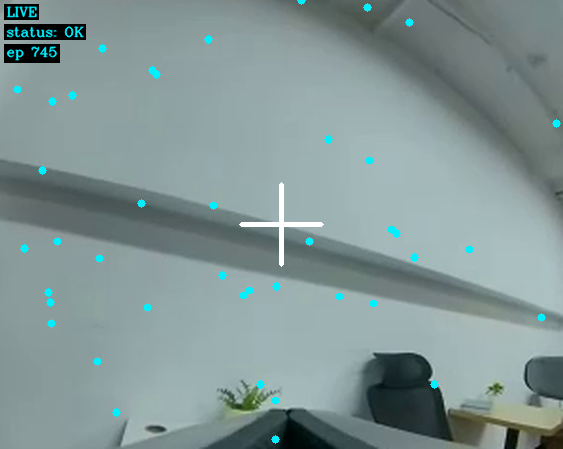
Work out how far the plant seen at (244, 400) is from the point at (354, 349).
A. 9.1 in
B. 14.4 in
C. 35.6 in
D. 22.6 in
D
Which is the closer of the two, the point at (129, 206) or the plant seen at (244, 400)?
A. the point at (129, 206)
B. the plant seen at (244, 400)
B
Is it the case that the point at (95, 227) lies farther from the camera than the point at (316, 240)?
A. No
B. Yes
A
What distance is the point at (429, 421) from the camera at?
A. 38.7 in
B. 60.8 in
A
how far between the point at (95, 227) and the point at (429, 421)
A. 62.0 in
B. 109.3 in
A
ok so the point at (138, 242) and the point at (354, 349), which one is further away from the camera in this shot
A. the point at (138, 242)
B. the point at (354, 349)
B
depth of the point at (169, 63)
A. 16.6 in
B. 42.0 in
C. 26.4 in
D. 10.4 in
B
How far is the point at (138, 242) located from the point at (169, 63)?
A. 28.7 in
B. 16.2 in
A
